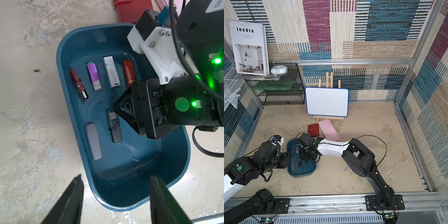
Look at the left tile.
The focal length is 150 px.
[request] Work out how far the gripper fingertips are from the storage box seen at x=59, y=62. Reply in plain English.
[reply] 169 millimeters, roughly.
